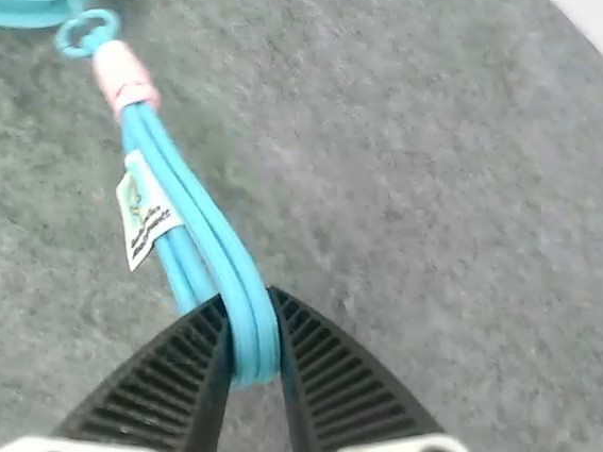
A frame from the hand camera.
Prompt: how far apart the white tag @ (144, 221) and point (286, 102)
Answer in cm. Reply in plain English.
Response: Around 14.8 cm, point to point.

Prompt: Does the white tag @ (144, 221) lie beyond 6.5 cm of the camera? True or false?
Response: True

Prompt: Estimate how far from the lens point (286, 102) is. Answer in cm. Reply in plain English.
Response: The depth is 26.8 cm.

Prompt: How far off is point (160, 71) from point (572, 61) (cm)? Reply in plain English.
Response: Best guess: 33.9 cm.

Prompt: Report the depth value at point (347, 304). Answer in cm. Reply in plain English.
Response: Roughly 26.2 cm.

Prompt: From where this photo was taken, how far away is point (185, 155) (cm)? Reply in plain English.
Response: That's 23.7 cm.

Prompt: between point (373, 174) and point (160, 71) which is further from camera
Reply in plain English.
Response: Point (373, 174) sits farther back.

